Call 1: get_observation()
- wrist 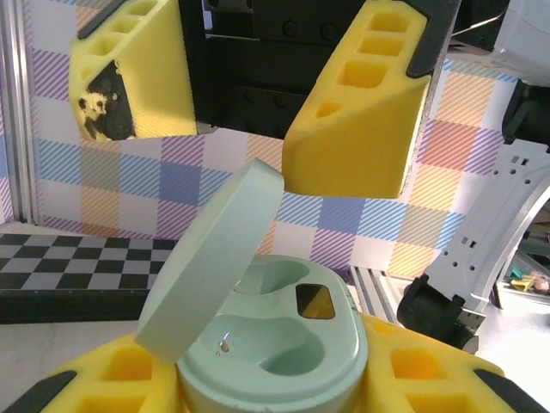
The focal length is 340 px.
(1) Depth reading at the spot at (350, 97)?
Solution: Looks like 0.076 m.
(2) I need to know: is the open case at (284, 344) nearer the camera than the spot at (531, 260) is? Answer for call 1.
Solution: yep
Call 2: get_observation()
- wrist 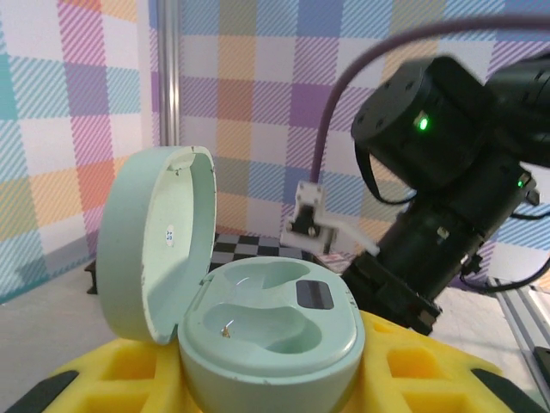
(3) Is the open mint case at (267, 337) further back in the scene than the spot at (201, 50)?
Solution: nope
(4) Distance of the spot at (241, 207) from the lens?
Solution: Somewhere near 0.827 m.
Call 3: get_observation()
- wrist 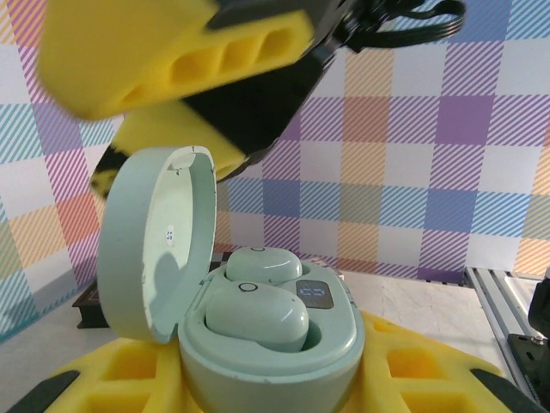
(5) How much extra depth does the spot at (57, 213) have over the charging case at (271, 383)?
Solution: By about 0.571 m.
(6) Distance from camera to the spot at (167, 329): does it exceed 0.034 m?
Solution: yep
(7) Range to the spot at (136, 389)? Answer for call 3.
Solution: Approximately 0.055 m.
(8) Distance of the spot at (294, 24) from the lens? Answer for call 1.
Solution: Looks like 0.131 m.
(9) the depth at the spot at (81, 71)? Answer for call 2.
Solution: I'd say 0.584 m.
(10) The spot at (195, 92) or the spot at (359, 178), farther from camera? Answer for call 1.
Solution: The spot at (195, 92) lies farther out.
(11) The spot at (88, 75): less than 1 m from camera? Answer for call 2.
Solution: yep
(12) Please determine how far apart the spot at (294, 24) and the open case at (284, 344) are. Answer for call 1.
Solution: approx 0.118 m
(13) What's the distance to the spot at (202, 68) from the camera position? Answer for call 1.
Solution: Roughly 0.149 m from the viewpoint.
